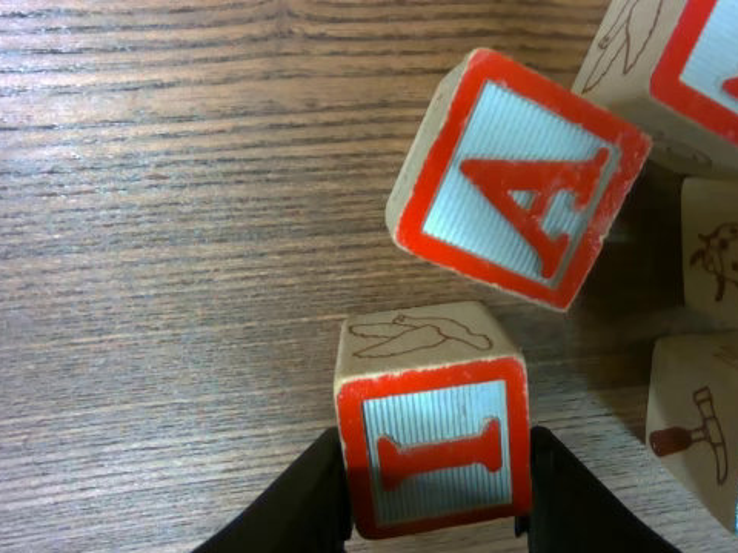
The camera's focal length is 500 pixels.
How far must the jaws travel forward to reach the level of the red-lettered cube located at column 721, row 71, in centimeters? Number only.
Answer: 0.6
hand lined up w/ the red-lettered cube located at column 721, row 71 to within 3.4 cm?
Answer: Nope.
To line the hand up with the red drawing located at column 735, row 251, how far left or right, and how far up or down, in centimeters? Number only. Use signs: + is right and up.
Answer: 5.6, 3.6
